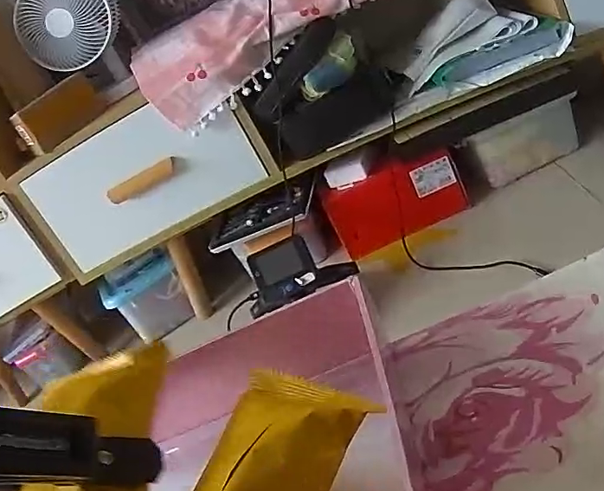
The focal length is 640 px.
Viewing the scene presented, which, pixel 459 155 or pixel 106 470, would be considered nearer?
pixel 106 470

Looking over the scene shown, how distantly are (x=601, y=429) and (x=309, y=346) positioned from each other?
0.487 ft

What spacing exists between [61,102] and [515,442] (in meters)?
0.93

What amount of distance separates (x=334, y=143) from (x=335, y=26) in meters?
0.18

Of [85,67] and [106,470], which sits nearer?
[106,470]

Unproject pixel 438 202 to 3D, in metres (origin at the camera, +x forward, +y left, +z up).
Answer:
(1.061, -0.226, 0.077)

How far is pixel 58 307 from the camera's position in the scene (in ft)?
3.72

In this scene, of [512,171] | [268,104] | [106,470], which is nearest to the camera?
[106,470]

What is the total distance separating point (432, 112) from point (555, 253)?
29.0cm

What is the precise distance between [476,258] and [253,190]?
1.187 ft

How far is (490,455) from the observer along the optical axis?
0.24 metres

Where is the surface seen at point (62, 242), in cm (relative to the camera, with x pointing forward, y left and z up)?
(103.1, 39.8, 1.5)

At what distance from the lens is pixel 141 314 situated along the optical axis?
1.15m

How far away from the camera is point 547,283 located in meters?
0.31

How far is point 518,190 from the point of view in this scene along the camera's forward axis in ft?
3.46

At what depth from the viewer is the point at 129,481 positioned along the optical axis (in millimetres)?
186

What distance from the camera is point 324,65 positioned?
929mm

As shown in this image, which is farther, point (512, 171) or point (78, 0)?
point (512, 171)

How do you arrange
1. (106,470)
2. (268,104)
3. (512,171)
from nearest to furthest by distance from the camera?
(106,470) → (268,104) → (512,171)

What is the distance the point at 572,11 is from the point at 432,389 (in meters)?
0.87

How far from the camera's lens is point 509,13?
978 mm

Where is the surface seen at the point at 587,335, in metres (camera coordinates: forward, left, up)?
(0.268, -0.129, -0.035)

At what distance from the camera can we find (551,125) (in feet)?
3.44
